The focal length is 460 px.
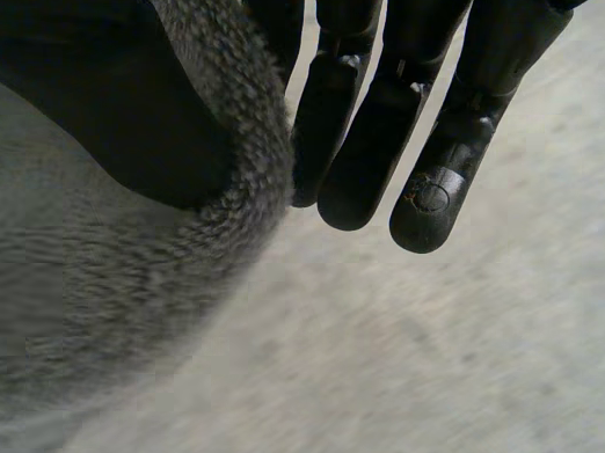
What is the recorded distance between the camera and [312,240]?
0.62m

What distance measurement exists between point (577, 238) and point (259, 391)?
1.602ft

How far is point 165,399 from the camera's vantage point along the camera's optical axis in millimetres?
537

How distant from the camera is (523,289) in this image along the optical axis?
2.050 ft

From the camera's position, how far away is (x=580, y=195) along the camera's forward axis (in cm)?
67.8

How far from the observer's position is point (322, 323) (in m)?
0.59

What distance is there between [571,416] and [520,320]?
12.8 centimetres

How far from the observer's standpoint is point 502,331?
0.60 metres

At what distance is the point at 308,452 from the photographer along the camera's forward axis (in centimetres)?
53.3

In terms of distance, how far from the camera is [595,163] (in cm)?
69.6

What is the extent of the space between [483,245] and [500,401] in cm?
20.5

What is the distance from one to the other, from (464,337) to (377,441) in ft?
0.57

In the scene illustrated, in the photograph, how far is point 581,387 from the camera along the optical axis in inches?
23.13

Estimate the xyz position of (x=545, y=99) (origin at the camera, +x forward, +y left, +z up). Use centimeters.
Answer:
(72.8, -37.6, 19.8)

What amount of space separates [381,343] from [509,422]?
0.18 metres

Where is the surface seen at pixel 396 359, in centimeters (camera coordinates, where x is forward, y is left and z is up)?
(57.9, -11.9, -16.9)

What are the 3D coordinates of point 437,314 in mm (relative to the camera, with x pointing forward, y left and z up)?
(604, -177, -116)

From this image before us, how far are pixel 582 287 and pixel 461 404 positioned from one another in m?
0.24
